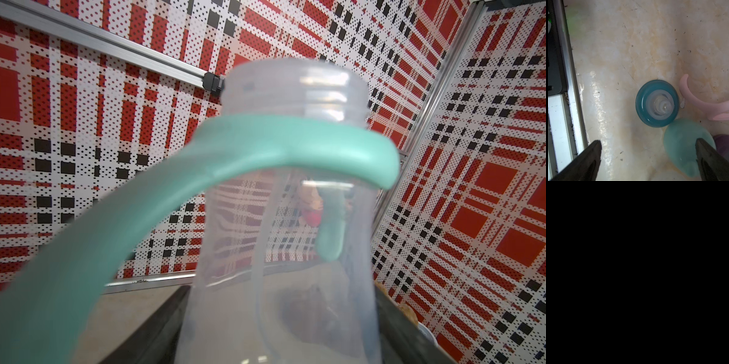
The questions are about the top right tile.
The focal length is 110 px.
### To get the tool pointing straight at the teal teat collar located at (657, 102), which way do I go and by how much? (in centimetres)
right 1.2 cm, up 0.7 cm

### What direction, left or right, puts the gripper in line with the mint cap located at (683, 143)?
right

### How far away along the pointing direction is the teal teat collar located at (657, 102) from the gripper fingertips? (in centimetres)
5.7 cm

